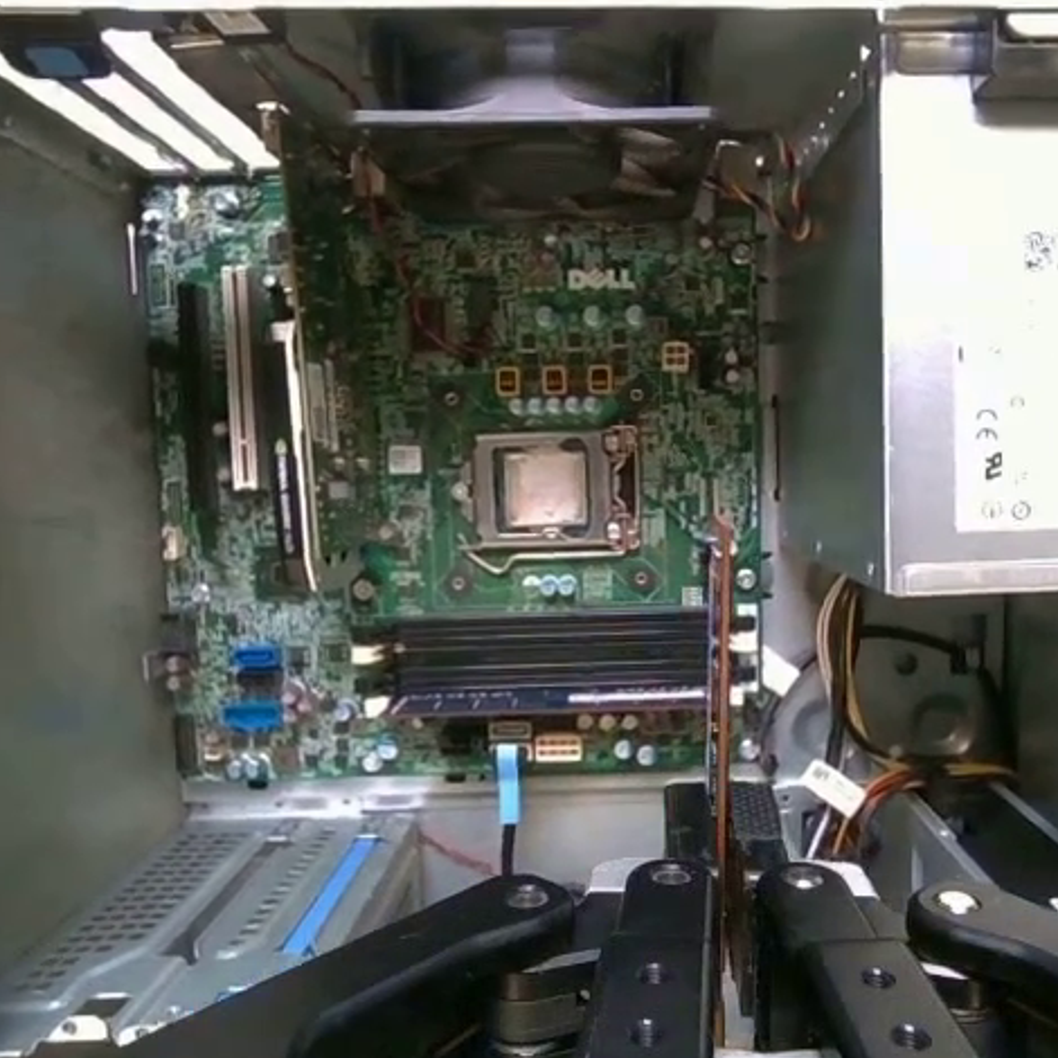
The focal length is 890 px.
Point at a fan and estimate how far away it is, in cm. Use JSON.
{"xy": [516, 118], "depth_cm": 21.6}
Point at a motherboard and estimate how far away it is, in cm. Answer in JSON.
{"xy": [455, 449], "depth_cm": 36.3}
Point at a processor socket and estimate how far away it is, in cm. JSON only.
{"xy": [550, 489], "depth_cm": 36.0}
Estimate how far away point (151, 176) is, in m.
0.349
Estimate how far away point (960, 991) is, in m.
0.101
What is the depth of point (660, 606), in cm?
36.8
